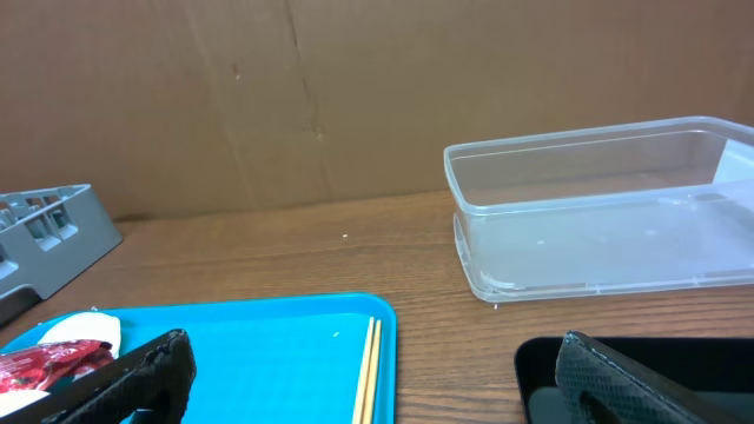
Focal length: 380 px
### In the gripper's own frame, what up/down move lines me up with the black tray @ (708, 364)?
Down: 12.3 centimetres

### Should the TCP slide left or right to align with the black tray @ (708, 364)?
Right

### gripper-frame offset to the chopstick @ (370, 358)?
Left: 0.4 centimetres, down: 17.6 centimetres, forward: 17.0 centimetres

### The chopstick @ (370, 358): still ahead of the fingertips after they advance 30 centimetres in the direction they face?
No

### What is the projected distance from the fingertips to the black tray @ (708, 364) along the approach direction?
11.3 centimetres

